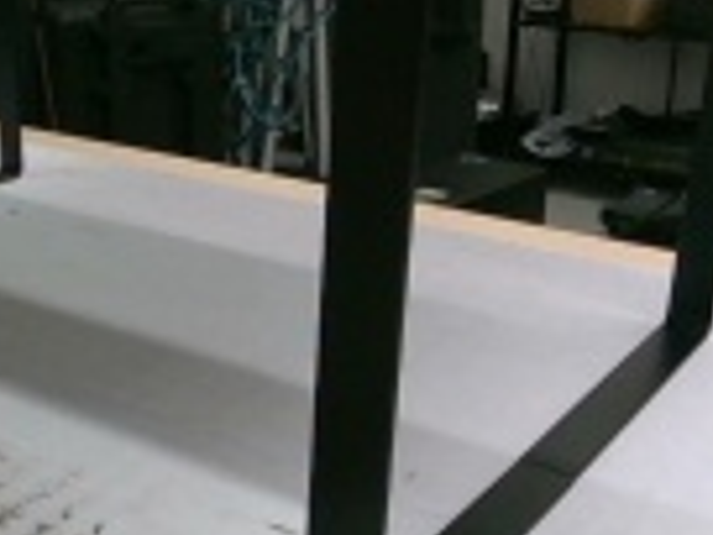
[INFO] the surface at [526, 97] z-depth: 3517 millimeters.
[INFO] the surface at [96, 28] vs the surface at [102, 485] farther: The surface at [96, 28].
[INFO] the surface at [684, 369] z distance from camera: 338 millimeters.
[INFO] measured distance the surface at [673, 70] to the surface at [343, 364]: 3256 millimeters.
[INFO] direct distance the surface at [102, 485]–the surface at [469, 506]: 84 millimeters.
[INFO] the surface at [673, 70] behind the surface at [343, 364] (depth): 3077 millimeters.
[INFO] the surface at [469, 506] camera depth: 255 millimeters.
